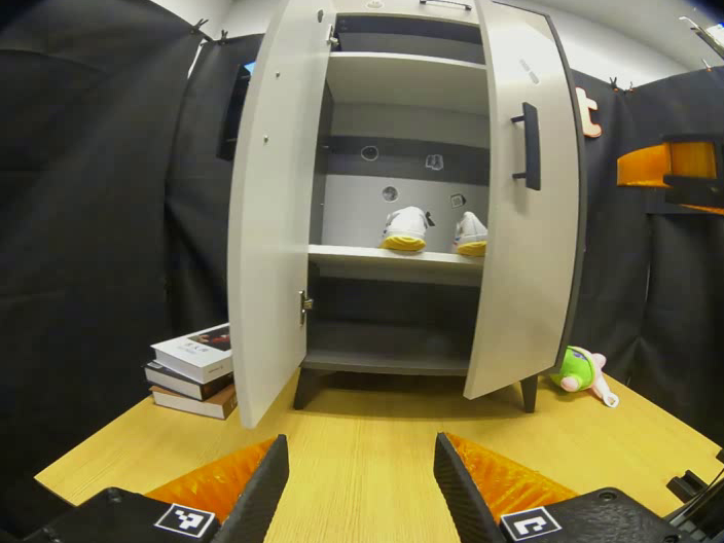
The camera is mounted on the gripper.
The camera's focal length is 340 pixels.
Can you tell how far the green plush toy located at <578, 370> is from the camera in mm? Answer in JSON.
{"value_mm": 597}
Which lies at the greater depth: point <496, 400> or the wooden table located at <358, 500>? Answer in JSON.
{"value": "point <496, 400>"}
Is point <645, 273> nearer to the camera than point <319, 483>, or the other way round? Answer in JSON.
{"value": "point <319, 483>"}
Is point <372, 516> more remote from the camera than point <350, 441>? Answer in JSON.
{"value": false}
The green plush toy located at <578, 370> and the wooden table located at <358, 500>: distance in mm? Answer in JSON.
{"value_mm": 575}
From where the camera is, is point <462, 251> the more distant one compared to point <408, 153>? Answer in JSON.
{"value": false}
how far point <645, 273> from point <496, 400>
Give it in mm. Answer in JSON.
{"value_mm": 1012}
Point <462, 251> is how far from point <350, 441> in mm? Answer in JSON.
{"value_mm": 416}
